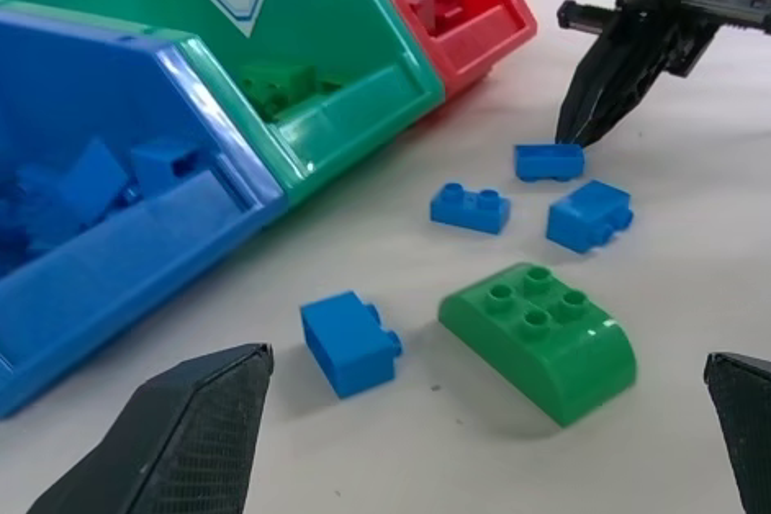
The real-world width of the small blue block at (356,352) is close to one inch.
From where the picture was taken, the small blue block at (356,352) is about seven inches away.
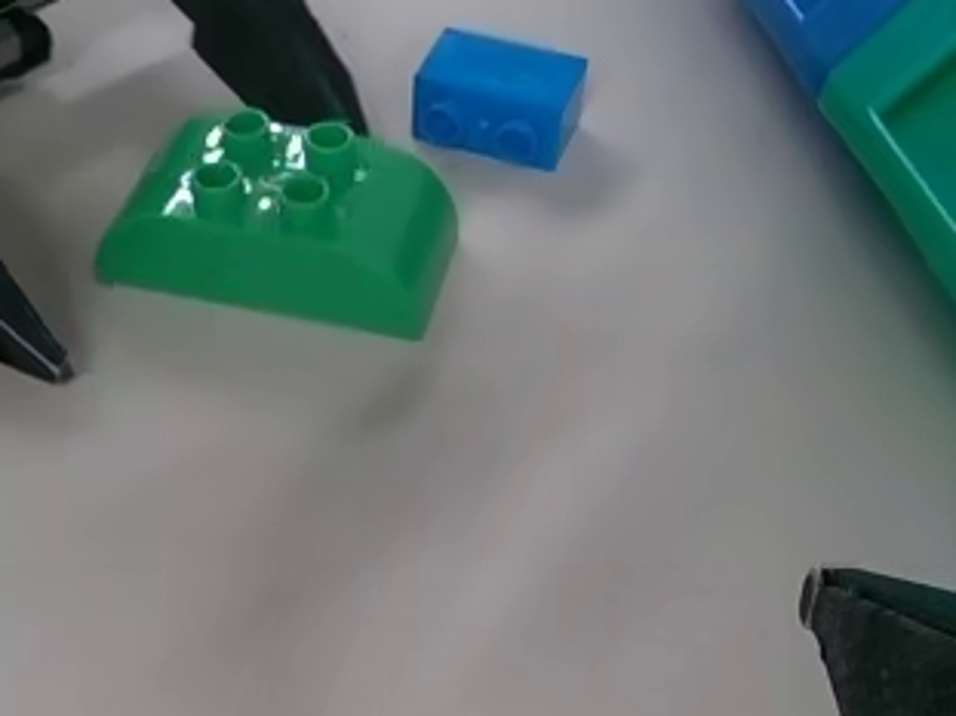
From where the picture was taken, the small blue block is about nine inches away.
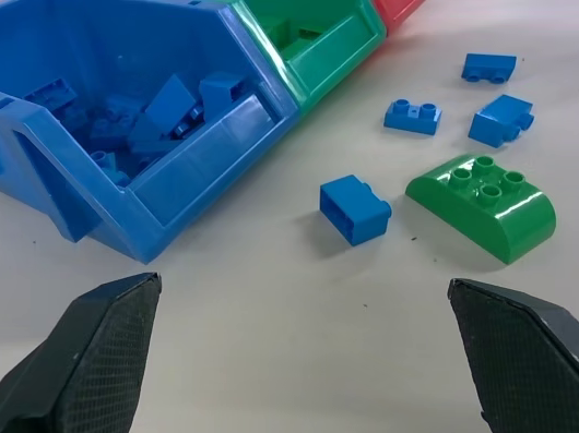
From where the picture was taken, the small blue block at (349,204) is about eight inches away.
